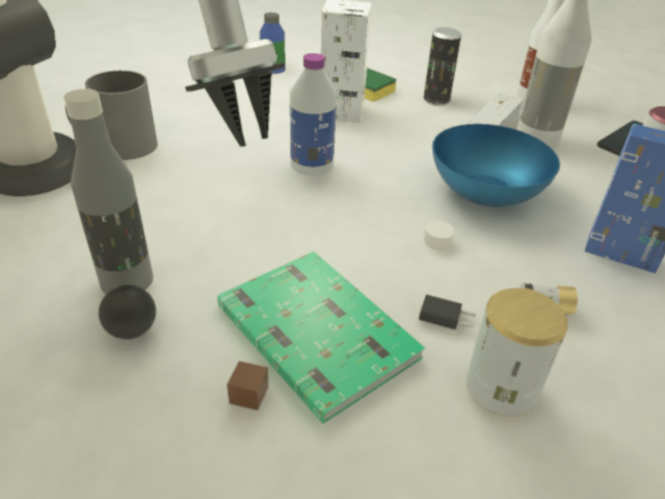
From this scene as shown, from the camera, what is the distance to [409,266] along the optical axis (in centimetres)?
73.6

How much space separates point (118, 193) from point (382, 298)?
31.1 cm

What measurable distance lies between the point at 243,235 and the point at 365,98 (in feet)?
1.54

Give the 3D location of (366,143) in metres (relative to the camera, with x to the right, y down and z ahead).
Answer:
(0.057, -0.178, 0.979)

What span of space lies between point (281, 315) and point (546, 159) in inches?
19.14

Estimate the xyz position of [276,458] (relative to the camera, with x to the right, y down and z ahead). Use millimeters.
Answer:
(-49, 187, 524)

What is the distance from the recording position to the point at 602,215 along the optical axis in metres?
0.73

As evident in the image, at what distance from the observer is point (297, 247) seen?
2.484ft

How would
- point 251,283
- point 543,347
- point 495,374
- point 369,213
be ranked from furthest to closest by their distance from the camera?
point 369,213 → point 251,283 → point 495,374 → point 543,347

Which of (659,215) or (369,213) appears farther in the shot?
(369,213)

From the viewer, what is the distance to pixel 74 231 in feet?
2.52

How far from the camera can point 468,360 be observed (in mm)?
620

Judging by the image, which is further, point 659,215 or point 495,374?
point 659,215

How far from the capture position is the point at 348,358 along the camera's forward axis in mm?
596

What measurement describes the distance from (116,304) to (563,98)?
28.94 inches

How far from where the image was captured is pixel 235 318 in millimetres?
640

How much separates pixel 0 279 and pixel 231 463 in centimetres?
37.5

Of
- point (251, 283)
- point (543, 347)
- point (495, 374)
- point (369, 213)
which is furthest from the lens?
point (369, 213)

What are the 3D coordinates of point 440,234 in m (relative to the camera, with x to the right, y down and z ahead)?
(0.141, -0.020, 0.758)

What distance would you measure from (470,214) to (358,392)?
0.36m

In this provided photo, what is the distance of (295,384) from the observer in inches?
22.46

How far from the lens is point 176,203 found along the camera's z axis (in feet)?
2.70
